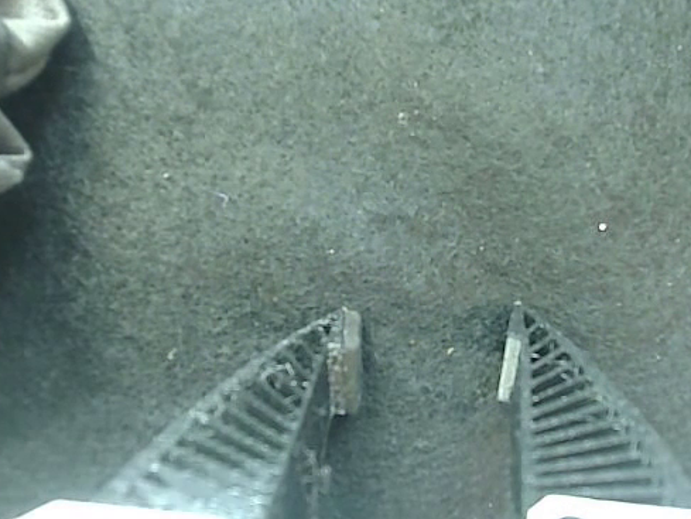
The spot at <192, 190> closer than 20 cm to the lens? yes
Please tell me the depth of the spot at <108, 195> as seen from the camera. 13.8 cm
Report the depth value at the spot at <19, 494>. 14.4 cm
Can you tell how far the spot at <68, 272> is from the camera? 14.0 cm
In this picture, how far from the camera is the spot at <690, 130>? 12.6 cm
